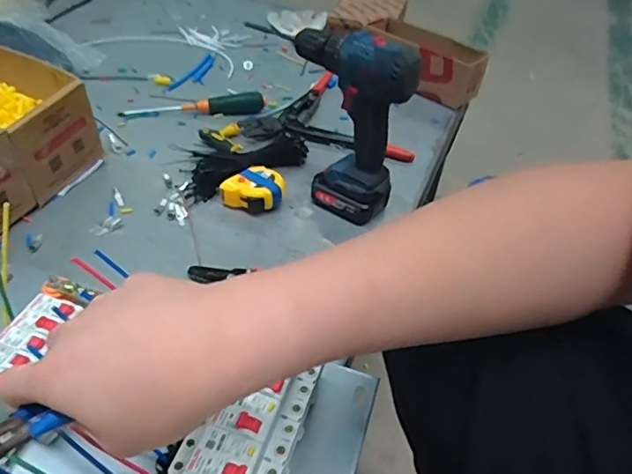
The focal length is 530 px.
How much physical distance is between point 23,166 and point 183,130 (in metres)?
0.274

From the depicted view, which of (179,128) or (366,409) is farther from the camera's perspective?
(179,128)

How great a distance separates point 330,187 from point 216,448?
0.393 m

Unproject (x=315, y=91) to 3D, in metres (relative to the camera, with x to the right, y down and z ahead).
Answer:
(-0.002, -0.265, 0.963)

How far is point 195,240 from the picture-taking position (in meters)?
0.647

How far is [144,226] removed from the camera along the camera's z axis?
66.3cm

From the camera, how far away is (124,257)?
0.623 meters

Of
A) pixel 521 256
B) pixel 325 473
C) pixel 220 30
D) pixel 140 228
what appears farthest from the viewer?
pixel 220 30

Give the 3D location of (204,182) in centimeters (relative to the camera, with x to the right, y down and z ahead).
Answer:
(-15.0, -7.3, 71.8)

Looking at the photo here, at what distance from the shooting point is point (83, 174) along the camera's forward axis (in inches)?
28.79

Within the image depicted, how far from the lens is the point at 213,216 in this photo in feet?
2.267

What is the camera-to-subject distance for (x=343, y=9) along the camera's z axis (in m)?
1.195

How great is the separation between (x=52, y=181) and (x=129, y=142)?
0.529 feet

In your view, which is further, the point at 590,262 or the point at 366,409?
the point at 366,409

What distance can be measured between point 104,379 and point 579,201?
27.7cm

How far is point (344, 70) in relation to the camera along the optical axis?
2.028ft

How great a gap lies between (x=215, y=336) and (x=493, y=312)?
0.153 meters

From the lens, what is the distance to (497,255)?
29.2cm

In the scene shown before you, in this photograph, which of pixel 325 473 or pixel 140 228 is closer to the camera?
pixel 325 473

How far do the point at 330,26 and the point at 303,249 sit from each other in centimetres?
69.7

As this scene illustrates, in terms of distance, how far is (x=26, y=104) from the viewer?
747 mm

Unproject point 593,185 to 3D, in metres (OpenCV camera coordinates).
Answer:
(0.163, -0.030, 0.311)

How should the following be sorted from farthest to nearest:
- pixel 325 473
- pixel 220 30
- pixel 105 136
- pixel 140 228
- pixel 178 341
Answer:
1. pixel 220 30
2. pixel 105 136
3. pixel 140 228
4. pixel 325 473
5. pixel 178 341
